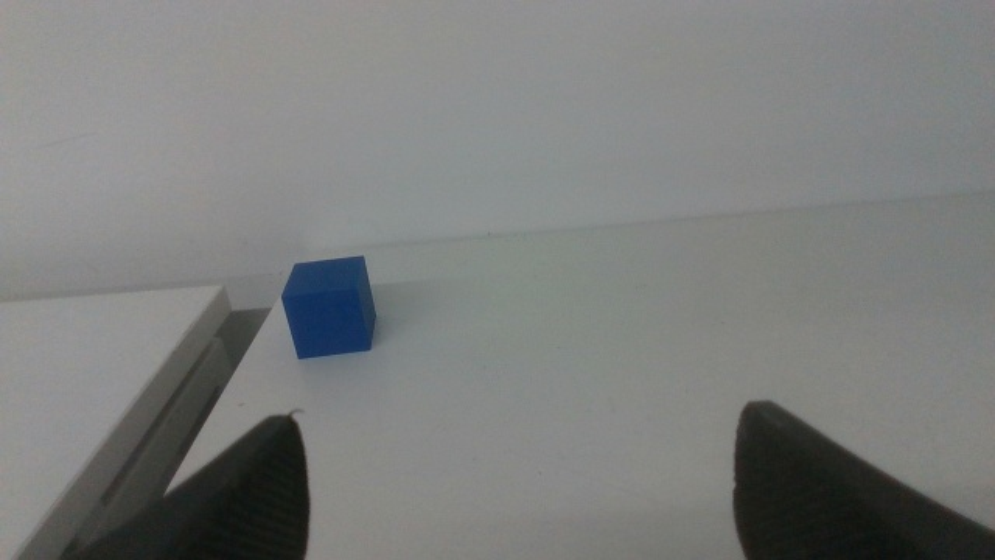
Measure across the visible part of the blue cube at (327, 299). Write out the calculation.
True size ≈ 7.0 cm
Endpoints: (322, 260), (335, 354)
Size in the image = √((335 − 322)² + (354 − 260)²) = 95 px
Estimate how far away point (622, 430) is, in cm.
39.2
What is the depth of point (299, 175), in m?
0.615
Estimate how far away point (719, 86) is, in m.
0.580
